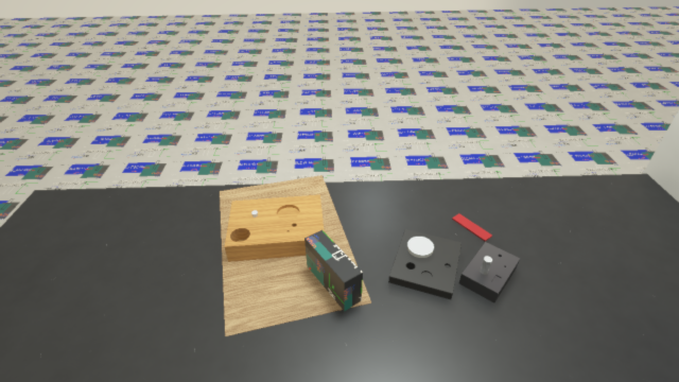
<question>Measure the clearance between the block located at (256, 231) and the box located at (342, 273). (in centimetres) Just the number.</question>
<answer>1</answer>
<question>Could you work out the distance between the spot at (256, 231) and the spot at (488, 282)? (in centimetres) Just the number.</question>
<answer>44</answer>
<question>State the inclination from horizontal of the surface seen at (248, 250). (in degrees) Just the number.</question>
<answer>89</answer>
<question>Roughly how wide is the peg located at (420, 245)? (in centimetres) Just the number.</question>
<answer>5</answer>
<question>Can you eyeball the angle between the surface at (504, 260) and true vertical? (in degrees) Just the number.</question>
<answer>89</answer>
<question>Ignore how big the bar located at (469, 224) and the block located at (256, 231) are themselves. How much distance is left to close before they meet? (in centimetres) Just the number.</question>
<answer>28</answer>
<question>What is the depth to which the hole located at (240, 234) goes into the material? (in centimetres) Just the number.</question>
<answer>3</answer>
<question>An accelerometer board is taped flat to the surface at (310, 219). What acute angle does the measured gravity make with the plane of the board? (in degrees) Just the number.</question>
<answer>90</answer>
